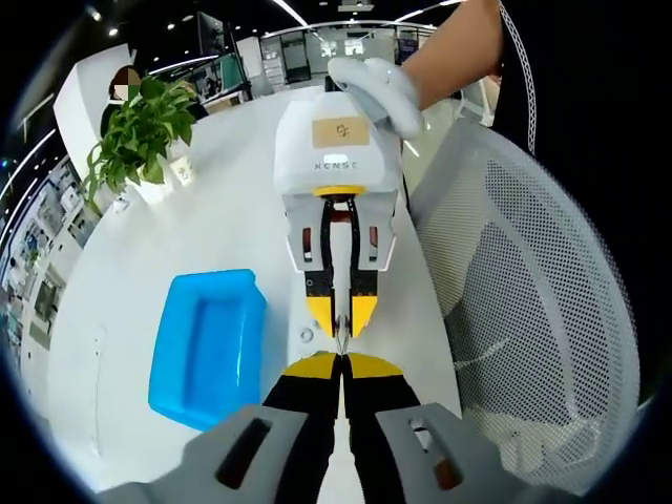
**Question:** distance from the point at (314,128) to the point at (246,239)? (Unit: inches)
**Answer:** 10.5 inches or so.

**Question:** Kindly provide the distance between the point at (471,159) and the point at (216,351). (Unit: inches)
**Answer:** That's roughly 15.1 inches.

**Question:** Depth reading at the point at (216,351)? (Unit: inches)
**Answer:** Maybe 8.3 inches.

